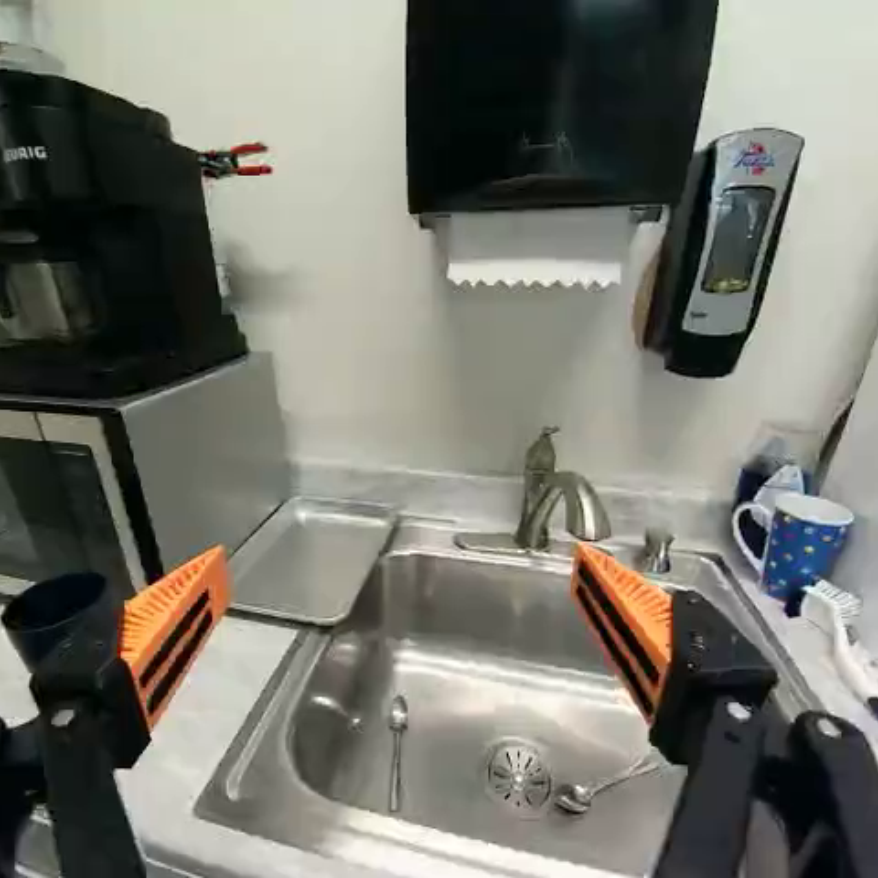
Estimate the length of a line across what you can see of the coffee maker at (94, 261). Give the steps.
True size ≈ 32.0 cm
Opposite edges: (78, 82), (107, 395)
Apparent size = √((107 - 78)² + (395 - 82)²) = 314 px
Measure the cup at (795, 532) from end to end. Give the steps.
True size ≈ 12.0 cm
Opposite edges: (777, 499), (821, 577)
Apparent size = √((821 - 777)² + (577 - 499)²) = 90 px
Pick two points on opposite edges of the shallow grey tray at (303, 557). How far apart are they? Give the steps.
True size ≈ 22.7 cm
Opposite edges: (242, 547), (370, 568)
Apparent size = √((370 - 242)² + (568 - 547)²) = 130 px
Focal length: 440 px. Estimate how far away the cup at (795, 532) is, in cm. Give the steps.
Depth = focal length · true size / apparent size = 440 · 12.0 / 90 = 58.7 cm
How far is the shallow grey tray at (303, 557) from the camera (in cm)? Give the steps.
Depth = focal length · true size / apparent size = 440 · 22.7 / 130 = 76.8 cm
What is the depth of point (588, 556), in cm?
16.6
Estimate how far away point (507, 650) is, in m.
0.772
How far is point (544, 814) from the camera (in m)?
0.582
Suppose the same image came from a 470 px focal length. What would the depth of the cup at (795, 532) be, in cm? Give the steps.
Depth = focal length · true size / apparent size = 470 · 12.0 / 90 = 62.7 cm
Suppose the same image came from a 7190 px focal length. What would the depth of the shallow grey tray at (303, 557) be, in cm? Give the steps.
Depth = focal length · true size / apparent size = 7190 · 22.7 / 130 = 1255.5 cm
